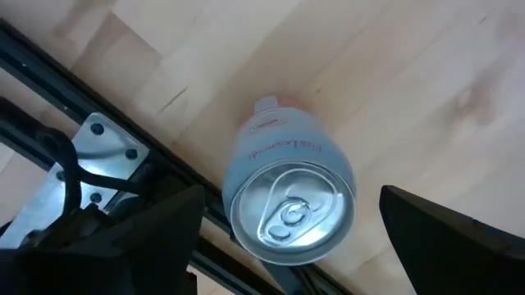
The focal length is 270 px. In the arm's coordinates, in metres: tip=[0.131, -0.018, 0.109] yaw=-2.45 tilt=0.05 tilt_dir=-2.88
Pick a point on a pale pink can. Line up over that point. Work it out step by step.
Pale pink can: pixel (289, 201)
Where the gripper would land: (289, 195)
Gap right in the image: about 0.000 m
Gap up in the image: about -0.003 m
Image right, in the arm's axes = (cos(yaw), sin(yaw)) = (cos(-2.45), sin(-2.45)) = (-0.770, -0.638)
Image up, in the arm's axes = (-sin(yaw), cos(yaw)) = (0.638, -0.770)
Move = gap right * image right + gap up * image up = 0.000 * (-0.770, -0.638) + (-0.003) * (0.638, -0.770) = (-0.002, 0.002) m
Target = tip + move = (0.131, -0.018) + (-0.002, 0.002) = (0.129, -0.016) m
Length of the move = sqrt((-0.002)^2 + 0.002^2) = 0.003 m
Lined up already (within 0.02 m)? 0.003 < 0.02, so yes
